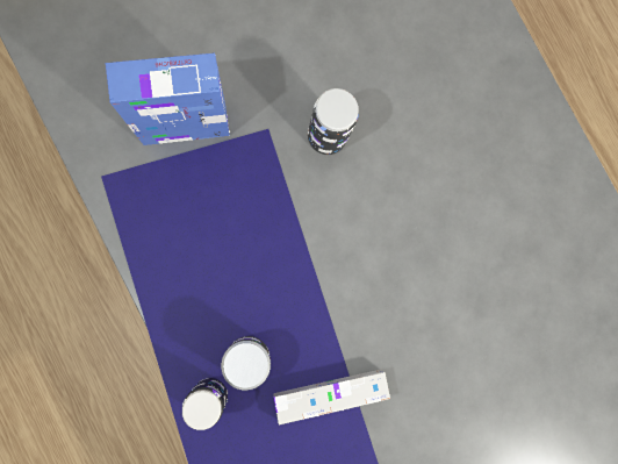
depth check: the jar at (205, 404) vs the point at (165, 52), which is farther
the point at (165, 52)
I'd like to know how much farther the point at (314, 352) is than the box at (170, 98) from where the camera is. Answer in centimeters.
17.9 cm
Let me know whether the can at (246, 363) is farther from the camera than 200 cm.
no
